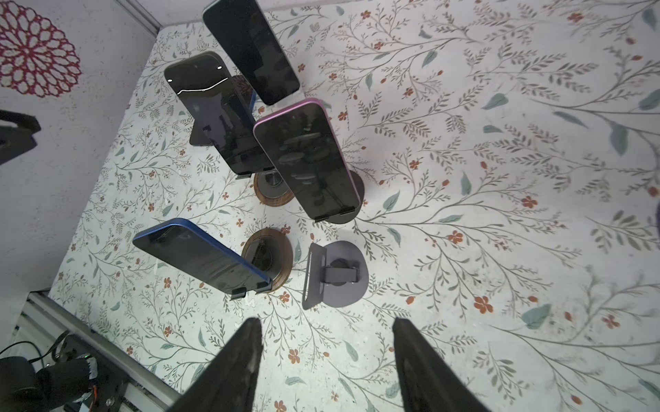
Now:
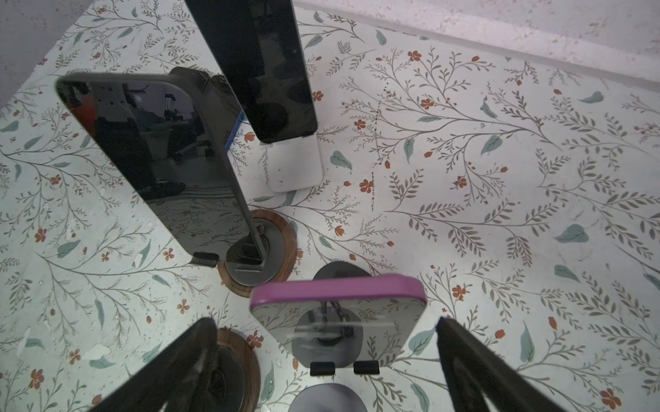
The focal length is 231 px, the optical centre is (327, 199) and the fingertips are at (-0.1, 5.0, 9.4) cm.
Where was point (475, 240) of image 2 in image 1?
[423, 127]
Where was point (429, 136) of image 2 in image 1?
[383, 68]
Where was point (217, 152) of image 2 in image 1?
[239, 100]
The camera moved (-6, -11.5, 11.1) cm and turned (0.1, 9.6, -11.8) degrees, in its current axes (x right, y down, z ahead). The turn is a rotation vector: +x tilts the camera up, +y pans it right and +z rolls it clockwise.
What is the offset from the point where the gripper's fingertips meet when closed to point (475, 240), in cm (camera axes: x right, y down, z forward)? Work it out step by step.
In image 1: (423, 127)
Lens distortion: small, but non-square pixels can throw off triangulation
Depth ≈ 24.8 cm
Right of the camera ≈ 15.9 cm
Down from the camera ≈ 4.1 cm
Offset = (right, down, depth) - fingertips = (15.9, 4.1, 24.8) - (-0.1, 5.0, 9.4) = (16.0, -0.9, 15.4) cm
Is that point where the fingertips would close? no
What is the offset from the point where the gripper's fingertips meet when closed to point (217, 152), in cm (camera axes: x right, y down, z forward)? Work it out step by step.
In image 1: (239, 100)
Lens distortion: small, but non-square pixels can throw off triangulation
Depth ≈ 12.0 cm
Right of the camera = (x - centre x) · depth / focal length = (217 - 327) · 12.0 / 231 = -5.7 cm
Down from the camera = (y - centre y) · depth / focal length = (152 - 199) · 12.0 / 231 = -2.4 cm
Offset = (right, down, depth) - fingertips = (-5.7, -2.4, 12.0) - (-0.1, 5.0, 9.4) = (-5.6, -7.4, 2.6) cm
Is that point where the fingertips would close? no
